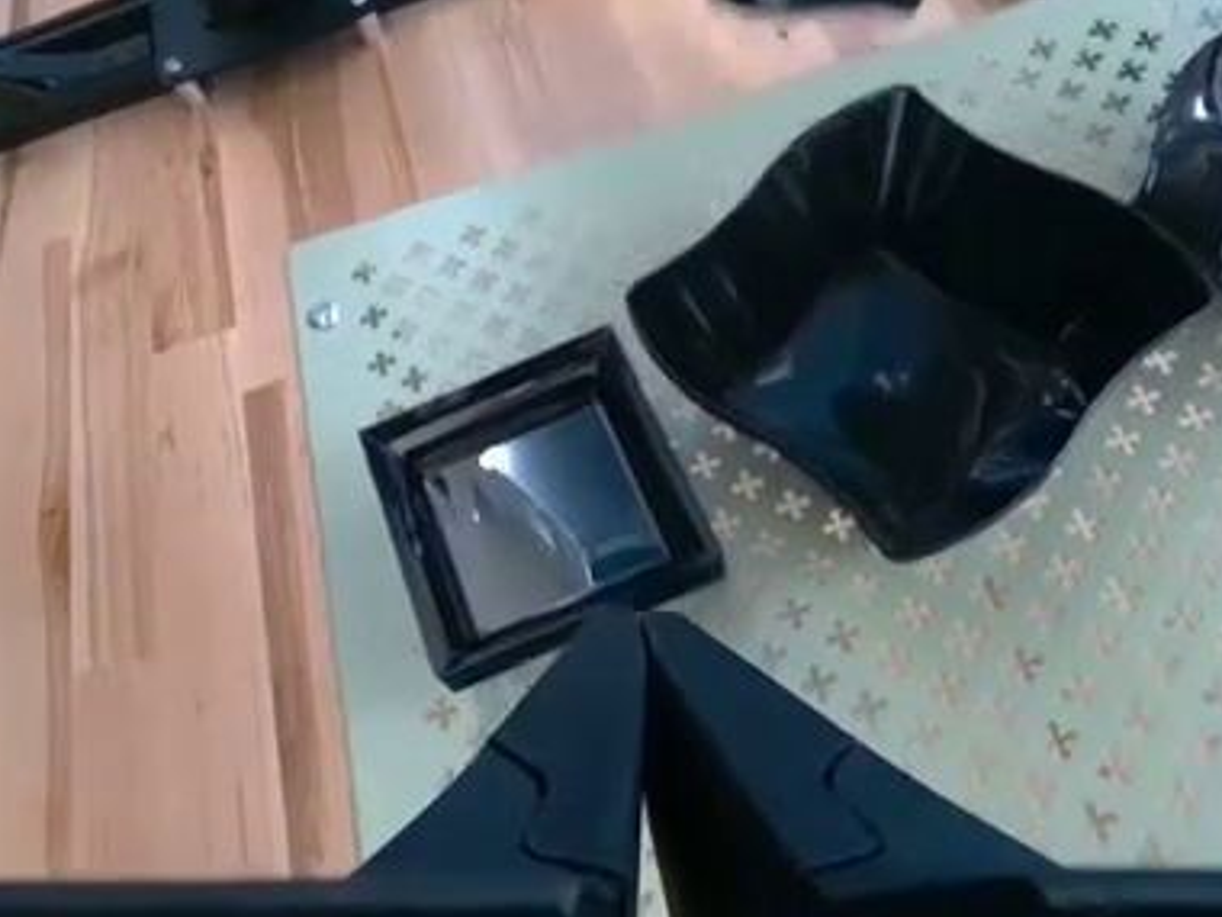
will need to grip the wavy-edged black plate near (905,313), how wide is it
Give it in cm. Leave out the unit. 8.7
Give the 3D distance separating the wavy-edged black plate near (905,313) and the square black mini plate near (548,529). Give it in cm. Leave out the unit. 9.9
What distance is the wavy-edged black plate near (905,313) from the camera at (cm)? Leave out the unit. 24.4
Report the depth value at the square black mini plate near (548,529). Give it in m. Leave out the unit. 0.229
